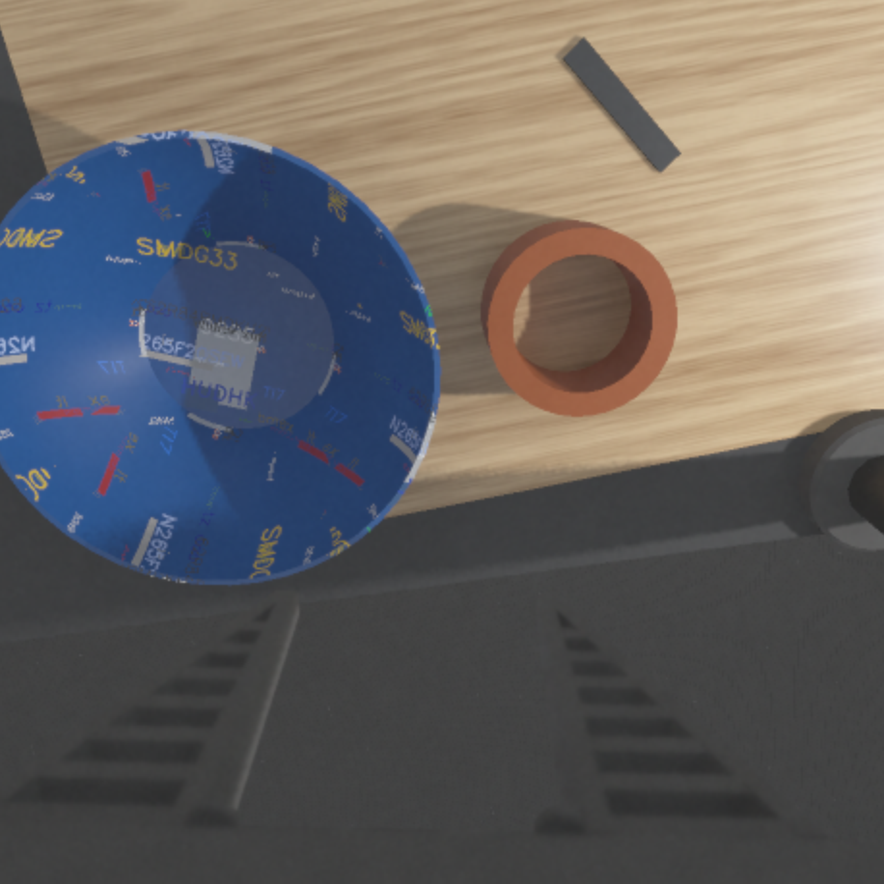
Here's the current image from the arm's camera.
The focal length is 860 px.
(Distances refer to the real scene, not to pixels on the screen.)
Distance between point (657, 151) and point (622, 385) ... 133 mm
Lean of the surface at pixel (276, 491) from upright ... 37°
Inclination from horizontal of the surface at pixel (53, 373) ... 55°
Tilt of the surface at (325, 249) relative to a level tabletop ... 51°
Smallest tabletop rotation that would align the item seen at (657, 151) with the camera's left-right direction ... 46°
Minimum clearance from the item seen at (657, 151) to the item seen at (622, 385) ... 40 mm
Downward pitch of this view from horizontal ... 71°
